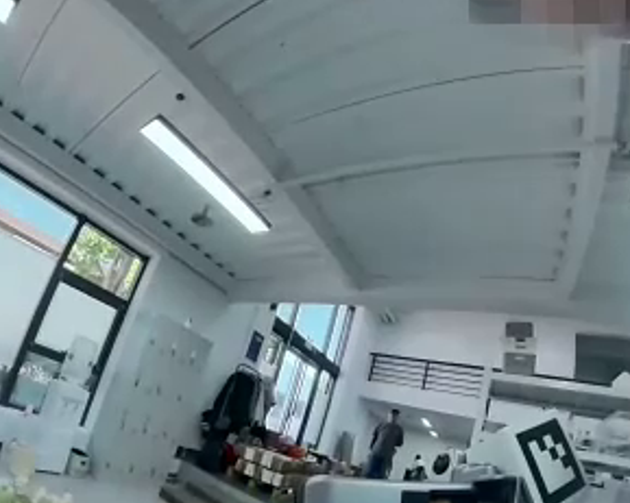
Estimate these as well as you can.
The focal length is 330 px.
**Please report how much more distance separates the camera from the spot at pixel column 182, row 190 than from the spot at pixel column 354, row 118.
[1] 6 feet
[2] 3 feet
[3] 1 foot
[4] 2 feet**
[2] 3 feet

**Can you tell if the spot at pixel column 97, row 377 is more than 20 feet away from the camera?
[1] No
[2] Yes**
[1] No

**How far into the scene is the spot at pixel column 535, row 295, counting from the camera?
[1] 6 feet
[2] 2 feet
[3] 4 feet
[4] 9 feet**
[4] 9 feet

**In this image, which is closer: the spot at pixel column 127, row 319 or the spot at pixel column 5, row 386?
[1] the spot at pixel column 127, row 319
[2] the spot at pixel column 5, row 386**
[2] the spot at pixel column 5, row 386

**Between the spot at pixel column 127, row 319 and the spot at pixel column 5, row 386, what's the distance?
[1] 11 feet
[2] 5 feet**
[2] 5 feet

